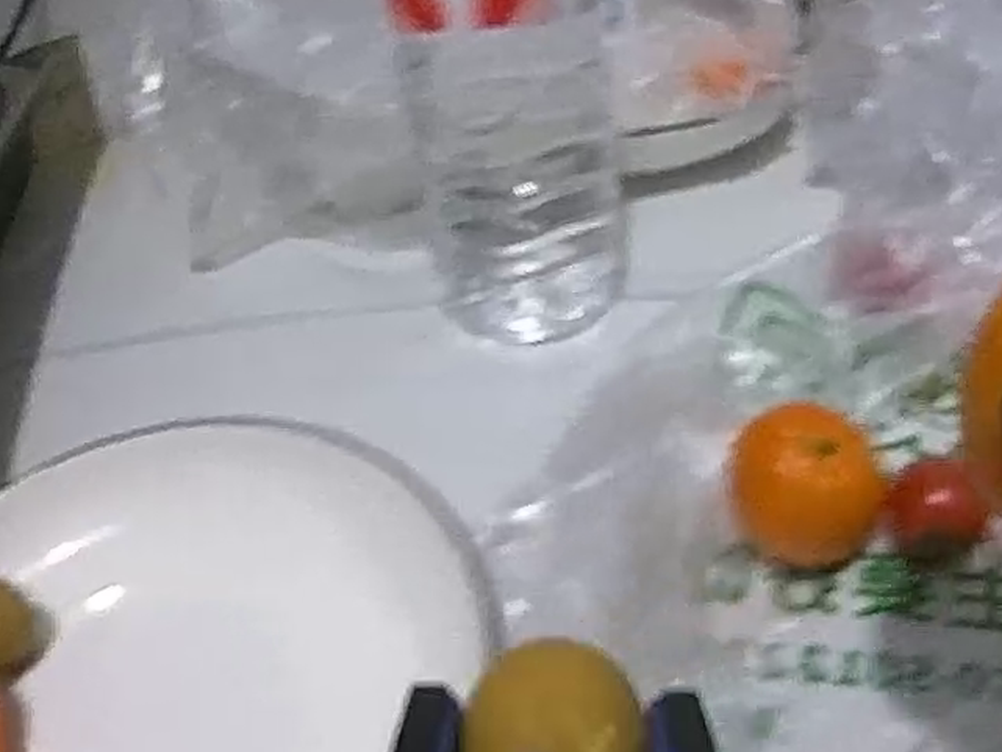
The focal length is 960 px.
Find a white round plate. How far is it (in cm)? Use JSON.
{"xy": [244, 590], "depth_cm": 23.7}
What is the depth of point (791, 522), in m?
0.219
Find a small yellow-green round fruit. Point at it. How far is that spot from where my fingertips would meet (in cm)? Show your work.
Where the fingertips would meet: at (544, 732), depth ~ 13.1 cm
Small yellow-green round fruit: at (549, 744), depth ~ 10.9 cm
Forward = object depth - fingertip depth = 10.9 - 13.1 = -2.2 cm
Right of the fingertips ~ 0.1 cm
Down from the fingertips ~ -0.4 cm
Total distance = sqrt(forward**2 + right**2 + down**2) = sqrt((-2.2)**2 + 0.1**2 + (-0.4)**2) = 2.2 cm
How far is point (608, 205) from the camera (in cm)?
30.7
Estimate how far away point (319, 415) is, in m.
0.303
